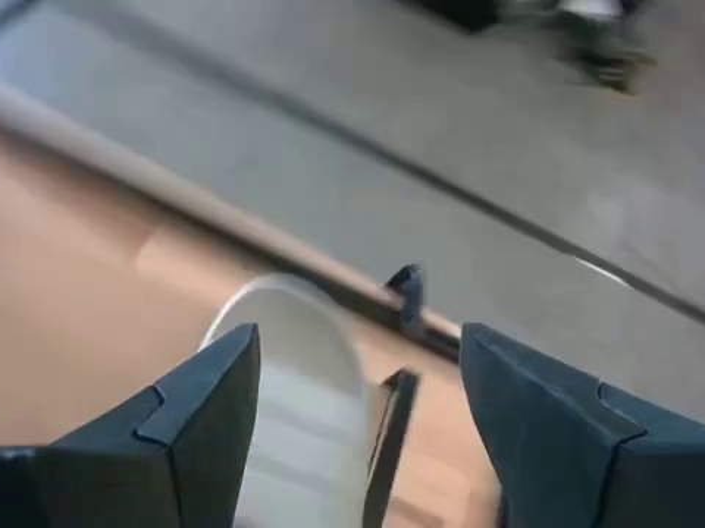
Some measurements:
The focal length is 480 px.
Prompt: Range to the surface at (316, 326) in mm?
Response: Roughly 276mm.

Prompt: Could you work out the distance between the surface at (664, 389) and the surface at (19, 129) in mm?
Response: About 2025mm.

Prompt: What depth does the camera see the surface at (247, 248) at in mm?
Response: Somewhere near 471mm.

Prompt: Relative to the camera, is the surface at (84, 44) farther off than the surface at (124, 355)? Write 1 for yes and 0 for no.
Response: 1

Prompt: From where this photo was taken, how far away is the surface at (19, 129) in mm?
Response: 442mm from the camera.

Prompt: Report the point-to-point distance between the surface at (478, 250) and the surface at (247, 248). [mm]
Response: I get 1439mm.

